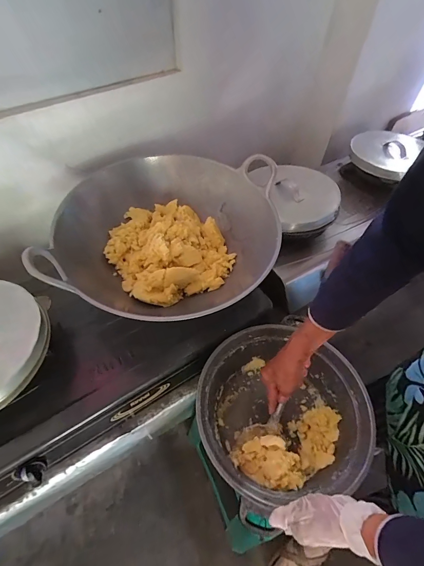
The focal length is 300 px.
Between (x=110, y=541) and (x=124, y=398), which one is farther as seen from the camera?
(x=110, y=541)

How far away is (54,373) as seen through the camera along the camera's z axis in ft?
1.908

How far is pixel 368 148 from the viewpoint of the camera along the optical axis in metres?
0.923

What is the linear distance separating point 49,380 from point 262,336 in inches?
16.88

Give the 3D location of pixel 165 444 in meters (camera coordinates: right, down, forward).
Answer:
(-0.154, 0.533, 1.008)

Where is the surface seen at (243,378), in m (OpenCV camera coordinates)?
(0.071, 0.213, 0.681)

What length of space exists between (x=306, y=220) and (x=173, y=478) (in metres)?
0.865

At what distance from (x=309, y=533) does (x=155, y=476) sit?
682 mm

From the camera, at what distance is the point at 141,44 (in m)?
0.607

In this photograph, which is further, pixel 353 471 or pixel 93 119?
pixel 93 119

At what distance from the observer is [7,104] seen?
2.076ft

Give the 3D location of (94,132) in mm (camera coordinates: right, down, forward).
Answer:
(-281, -358, 726)

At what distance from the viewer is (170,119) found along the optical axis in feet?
2.694

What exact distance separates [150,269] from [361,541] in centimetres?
52.4

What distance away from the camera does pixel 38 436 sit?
0.534 meters

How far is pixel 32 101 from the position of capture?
64.6 cm

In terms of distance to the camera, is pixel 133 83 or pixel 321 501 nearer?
pixel 321 501

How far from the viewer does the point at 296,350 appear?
48.4 cm

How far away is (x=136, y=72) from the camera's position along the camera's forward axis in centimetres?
67.7

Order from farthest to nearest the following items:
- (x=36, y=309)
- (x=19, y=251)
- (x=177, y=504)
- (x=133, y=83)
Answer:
1. (x=177, y=504)
2. (x=19, y=251)
3. (x=133, y=83)
4. (x=36, y=309)

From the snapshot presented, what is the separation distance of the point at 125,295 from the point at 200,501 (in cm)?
72.7

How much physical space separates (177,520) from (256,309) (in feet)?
2.283

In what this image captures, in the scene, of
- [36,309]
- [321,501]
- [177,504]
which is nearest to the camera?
[321,501]
